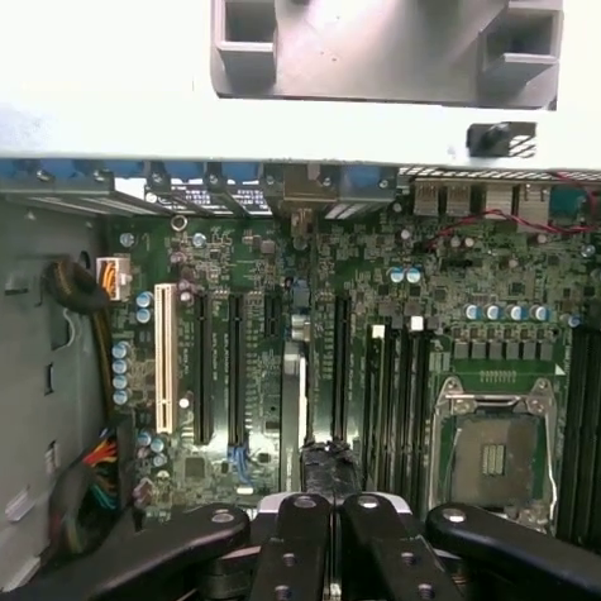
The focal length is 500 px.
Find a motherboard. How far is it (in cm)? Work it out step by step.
Pixel: (400, 334)
Edge pixels: (115, 346), (586, 357)
Size in pixels = √((586 − 115)² + (357 − 346)²) = 471 px
Real size ≈ 27.9 cm
Depth = focal length × real size / size in pixels = 500 × 27.9 / 471 = 29.6 cm
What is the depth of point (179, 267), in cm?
28.8
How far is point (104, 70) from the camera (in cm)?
29.4
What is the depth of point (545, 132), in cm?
13.9
